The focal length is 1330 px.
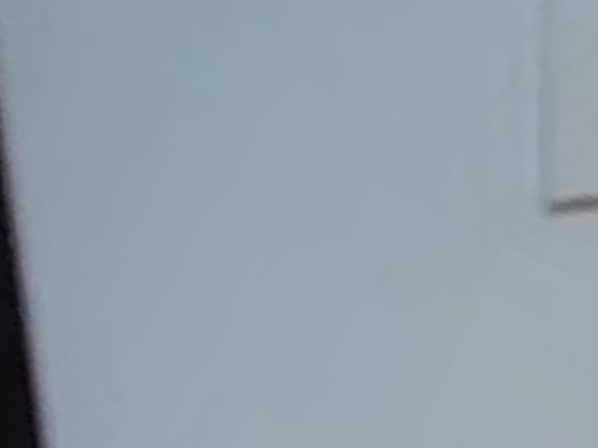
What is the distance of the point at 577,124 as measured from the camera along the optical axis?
520mm

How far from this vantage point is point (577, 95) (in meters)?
0.515

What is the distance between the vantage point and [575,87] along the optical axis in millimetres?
513

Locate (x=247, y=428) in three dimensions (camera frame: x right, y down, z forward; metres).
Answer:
(-0.025, 0.102, 0.676)

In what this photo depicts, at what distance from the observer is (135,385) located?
60.9 cm

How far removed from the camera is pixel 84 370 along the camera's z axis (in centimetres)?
57.5

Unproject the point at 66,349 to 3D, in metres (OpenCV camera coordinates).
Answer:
(-0.095, 0.051, 0.561)

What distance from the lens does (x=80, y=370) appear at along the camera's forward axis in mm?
573

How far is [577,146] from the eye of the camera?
523 mm

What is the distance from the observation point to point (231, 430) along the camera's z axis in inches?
26.38

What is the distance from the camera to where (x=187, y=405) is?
64.4 centimetres

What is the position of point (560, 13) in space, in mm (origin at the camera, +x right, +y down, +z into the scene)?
(100, -80, 499)

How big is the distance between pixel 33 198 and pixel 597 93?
22.0cm
